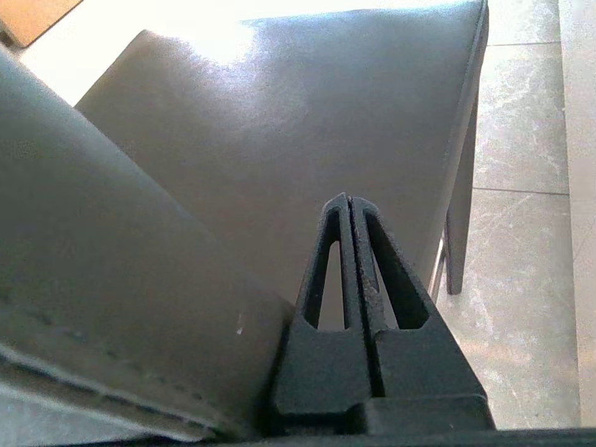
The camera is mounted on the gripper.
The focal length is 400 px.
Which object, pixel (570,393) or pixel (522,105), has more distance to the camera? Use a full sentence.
From the camera's viewpoint, the farther of pixel (570,393) and pixel (522,105) is pixel (522,105).
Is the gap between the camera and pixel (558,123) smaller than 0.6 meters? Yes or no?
No.
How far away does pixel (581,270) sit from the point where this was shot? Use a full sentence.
From the lens, pixel (581,270) is about 0.668 meters away.
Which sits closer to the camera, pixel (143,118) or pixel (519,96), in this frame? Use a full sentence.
Of pixel (143,118) and pixel (519,96), nearest the camera position is pixel (143,118).
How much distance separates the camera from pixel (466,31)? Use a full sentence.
In this image, the depth of pixel (466,31) is roughly 0.325 meters.
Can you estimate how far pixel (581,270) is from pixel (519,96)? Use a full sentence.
As the crow flies, pixel (519,96) to pixel (581,270) is 0.540 meters.
